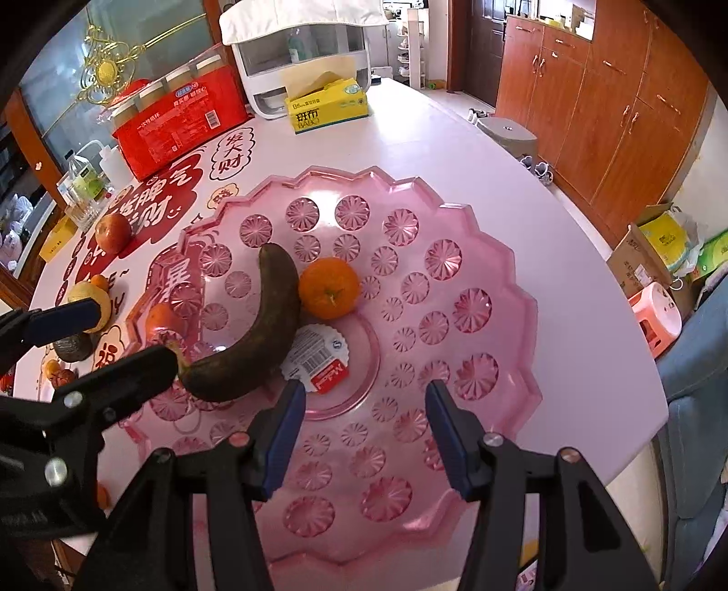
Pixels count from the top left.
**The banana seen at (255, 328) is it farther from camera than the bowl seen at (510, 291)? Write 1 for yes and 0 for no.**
1

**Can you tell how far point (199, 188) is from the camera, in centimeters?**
approximately 34.7 cm

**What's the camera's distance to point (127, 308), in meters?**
approximately 0.252 m

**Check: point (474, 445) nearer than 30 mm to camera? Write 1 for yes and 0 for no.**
0

